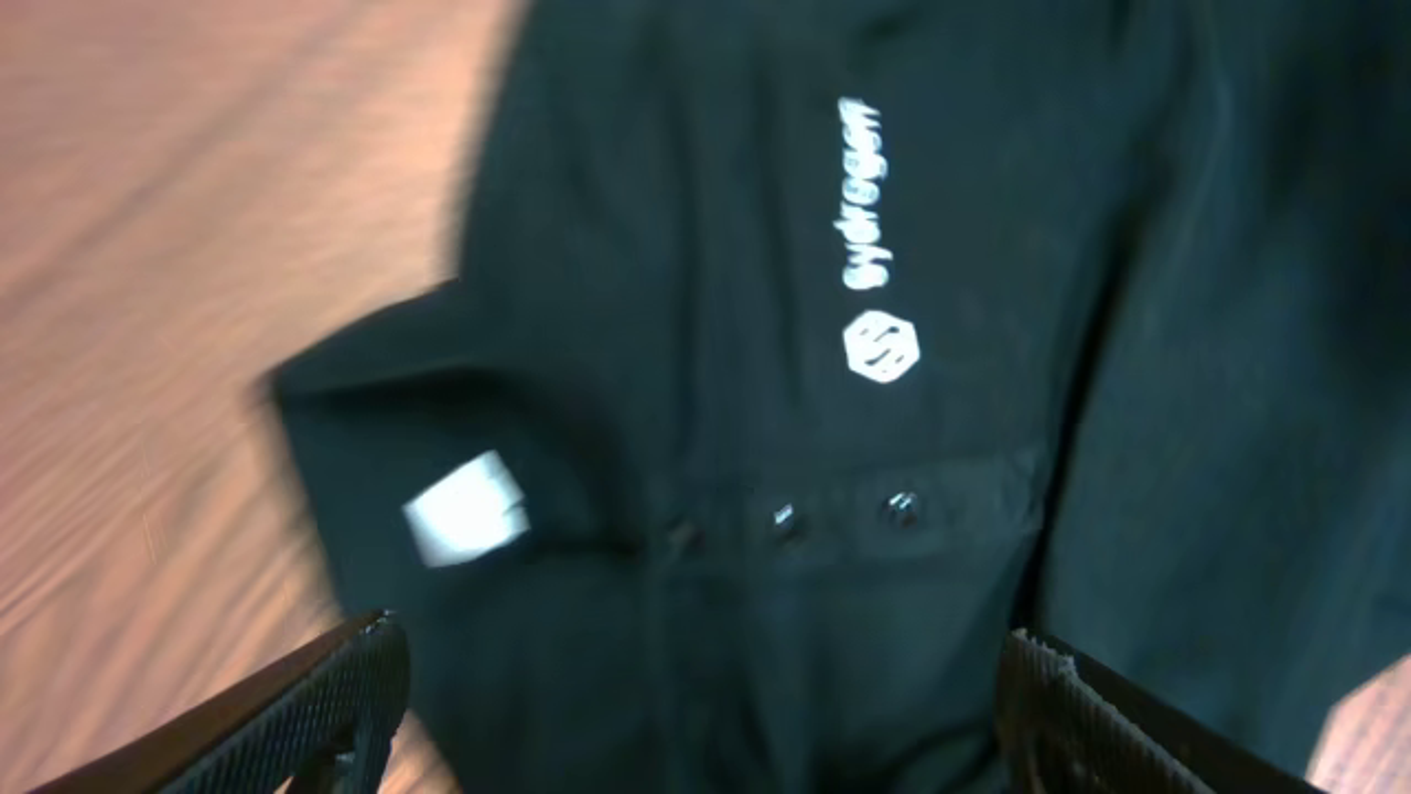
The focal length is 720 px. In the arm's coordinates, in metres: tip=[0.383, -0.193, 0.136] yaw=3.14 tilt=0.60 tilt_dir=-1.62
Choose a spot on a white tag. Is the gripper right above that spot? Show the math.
White tag: pixel (468, 517)
Spot straight below the gripper: (691, 563)
Error right in the picture ≈ -0.073 m
Error up in the picture ≈ 0.014 m
Picture right, in the arm's axes = (cos(yaw), sin(yaw)) = (cos(3.14), sin(3.14)) = (-1.000, 0.002)
Picture up, in the arm's axes = (-sin(yaw), cos(yaw)) = (-0.002, -1.000)
Move = error right * picture right + error up * picture up = -0.073 * (-1.000, 0.002) + 0.014 * (-0.002, -1.000) = (0.073, -0.014) m
Target = tip + move = (0.383, -0.193) + (0.073, -0.014) = (0.456, -0.207) m
Distance to move = sqrt(0.073^2 + (-0.014)^2) = 0.074 m
Lined up (within 0.02 m)? 0.074 >= 0.02, so no
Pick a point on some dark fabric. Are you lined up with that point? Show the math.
Dark fabric: pixel (1134, 437)
Spot straight below the gripper: (691, 563)
Error right in the picture ≈ 0.155 m
Error up in the picture ≈ 0.042 m
Picture right, in the arm's axes = (cos(yaw), sin(yaw)) = (cos(3.14), sin(3.14)) = (-1.000, 0.002)
Picture up, in the arm's axes = (-sin(yaw), cos(yaw)) = (-0.002, -1.000)
Move = error right * picture right + error up * picture up = 0.155 * (-1.000, 0.002) + 0.042 * (-0.002, -1.000) = (-0.155, -0.042) m
Target = tip + move = (0.383, -0.193) + (-0.155, -0.042) = (0.228, -0.235) m
Distance to move = sqrt((-0.155)^2 + (-0.042)^2) = 0.161 m
Lined up (within 0.02 m)? 0.161 >= 0.02, so no
